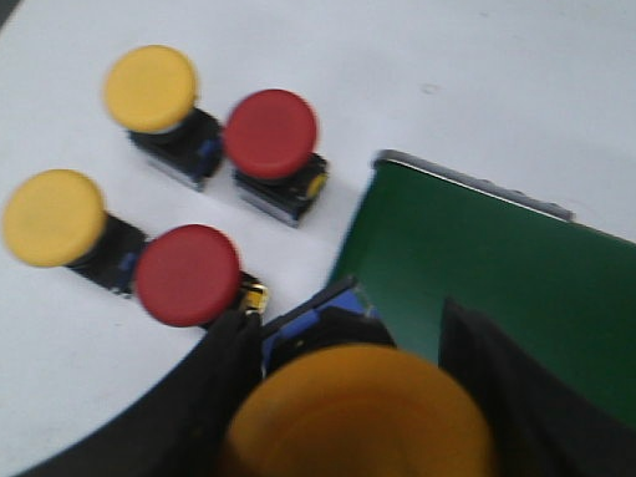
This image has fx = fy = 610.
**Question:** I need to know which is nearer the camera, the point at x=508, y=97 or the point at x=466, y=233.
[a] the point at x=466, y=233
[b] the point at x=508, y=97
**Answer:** a

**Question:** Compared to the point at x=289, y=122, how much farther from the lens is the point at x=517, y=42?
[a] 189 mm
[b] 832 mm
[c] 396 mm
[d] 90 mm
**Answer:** d

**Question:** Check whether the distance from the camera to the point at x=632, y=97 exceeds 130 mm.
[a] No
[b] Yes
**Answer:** b

